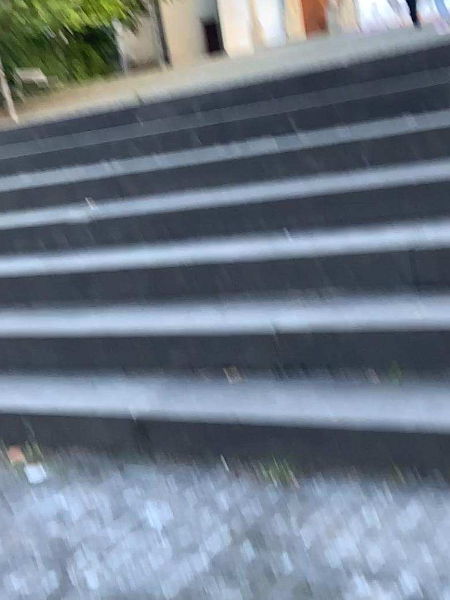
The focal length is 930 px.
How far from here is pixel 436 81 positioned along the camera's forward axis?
394cm

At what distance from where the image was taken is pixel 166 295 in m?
3.42

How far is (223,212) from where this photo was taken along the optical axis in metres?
3.76

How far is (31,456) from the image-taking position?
3.04 metres

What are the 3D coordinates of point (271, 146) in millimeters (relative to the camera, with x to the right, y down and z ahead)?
(205, -677, 4076)

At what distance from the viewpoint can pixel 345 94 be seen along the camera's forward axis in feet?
13.9

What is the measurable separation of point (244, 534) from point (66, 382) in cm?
121

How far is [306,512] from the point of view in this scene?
2.28 m

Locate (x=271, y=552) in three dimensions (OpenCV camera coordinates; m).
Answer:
(0.10, 0.56, 2.11)

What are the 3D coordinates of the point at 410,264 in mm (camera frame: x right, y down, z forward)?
(584, -112, 2905)

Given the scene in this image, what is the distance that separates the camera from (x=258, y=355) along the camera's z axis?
2873 mm

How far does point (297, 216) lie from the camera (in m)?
3.48

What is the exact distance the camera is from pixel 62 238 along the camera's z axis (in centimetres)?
422
